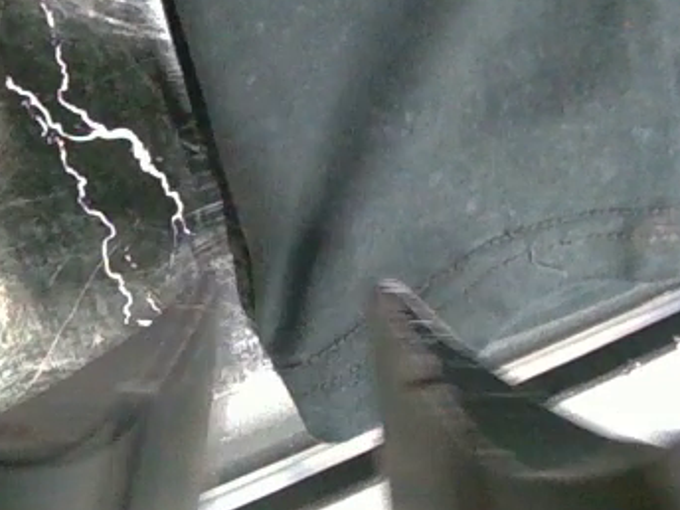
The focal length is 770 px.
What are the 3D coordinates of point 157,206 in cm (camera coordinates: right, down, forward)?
(-3.6, -1.0, 15.2)

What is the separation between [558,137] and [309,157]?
6.0 centimetres

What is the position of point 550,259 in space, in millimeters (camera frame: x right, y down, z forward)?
(51, 1, 191)

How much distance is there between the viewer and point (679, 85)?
0.188m

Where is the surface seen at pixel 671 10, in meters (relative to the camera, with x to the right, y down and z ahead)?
(0.076, -0.056, 0.176)

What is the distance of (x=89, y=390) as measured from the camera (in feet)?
0.292

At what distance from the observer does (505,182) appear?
0.577ft

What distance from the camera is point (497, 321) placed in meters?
0.193

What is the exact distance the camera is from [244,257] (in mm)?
164

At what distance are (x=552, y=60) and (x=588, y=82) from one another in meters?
0.010

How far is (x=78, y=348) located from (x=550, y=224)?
0.111 meters

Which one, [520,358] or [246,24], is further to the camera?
[520,358]

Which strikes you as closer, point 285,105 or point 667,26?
point 285,105

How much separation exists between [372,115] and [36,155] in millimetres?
66

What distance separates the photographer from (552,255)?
0.191 m

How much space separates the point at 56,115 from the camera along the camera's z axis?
13.7 centimetres

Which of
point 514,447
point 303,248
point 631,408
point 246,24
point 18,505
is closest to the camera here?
point 18,505

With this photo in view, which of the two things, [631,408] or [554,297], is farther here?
[631,408]

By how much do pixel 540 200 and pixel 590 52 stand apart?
3.5 centimetres

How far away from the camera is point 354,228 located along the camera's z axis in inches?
6.38

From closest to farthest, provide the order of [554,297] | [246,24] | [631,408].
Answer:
1. [246,24]
2. [554,297]
3. [631,408]

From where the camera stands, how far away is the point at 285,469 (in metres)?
0.196

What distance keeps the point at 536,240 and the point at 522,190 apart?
0.59 inches
